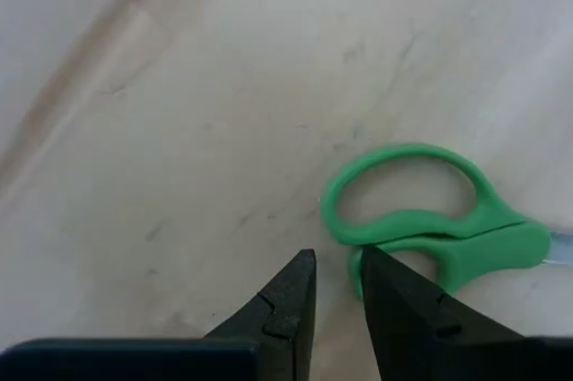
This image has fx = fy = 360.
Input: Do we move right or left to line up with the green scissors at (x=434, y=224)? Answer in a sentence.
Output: From the hand's current position, the green scissors at (x=434, y=224) is to the right.
